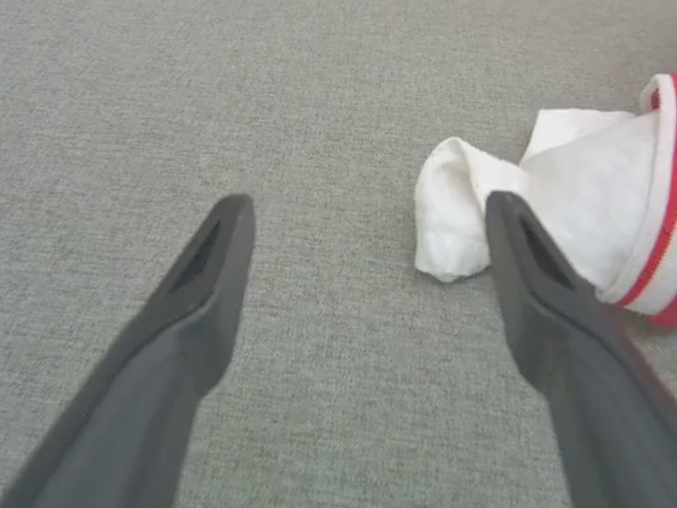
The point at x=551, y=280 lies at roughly 3.3 in from the camera.
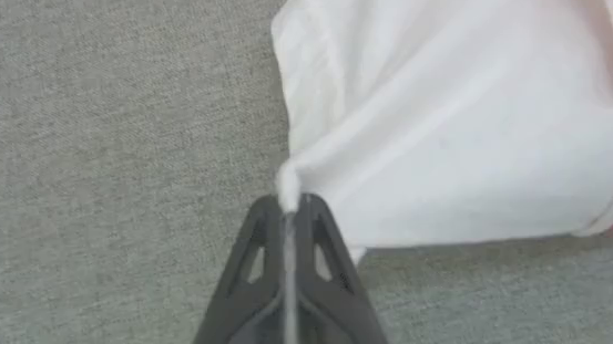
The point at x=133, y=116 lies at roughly 6.9 in from the camera.
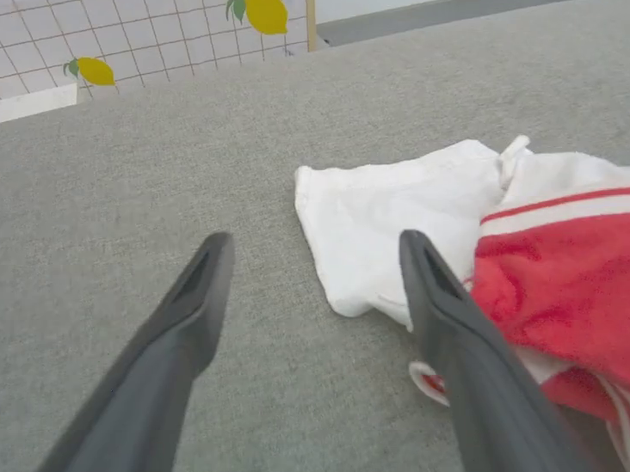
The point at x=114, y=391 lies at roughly 2.6 in from the camera.
